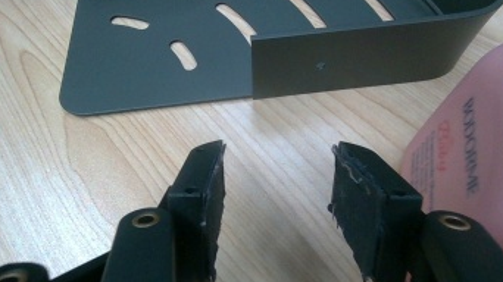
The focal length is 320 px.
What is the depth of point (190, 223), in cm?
7.4
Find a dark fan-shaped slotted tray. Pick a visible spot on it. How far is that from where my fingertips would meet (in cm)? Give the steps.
Where the fingertips would meet: at (273, 178), depth ≈ 11.2 cm
Dark fan-shaped slotted tray: at (125, 74), depth ≈ 17.3 cm
Ahead = object depth - fingertip depth = 17.3 - 11.2 = 6.1 cm
Right of the fingertips ≈ -7.5 cm
Down from the fingertips ≈ -5.2 cm
Straight-line distance = √(ahead² + right² + down²) = √(6.1² + (-7.5)² + (-5.2)²) = 11.0 cm
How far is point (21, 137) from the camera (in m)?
0.16
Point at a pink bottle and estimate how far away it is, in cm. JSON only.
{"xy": [481, 163], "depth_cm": 7.7}
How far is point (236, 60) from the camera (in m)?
0.17
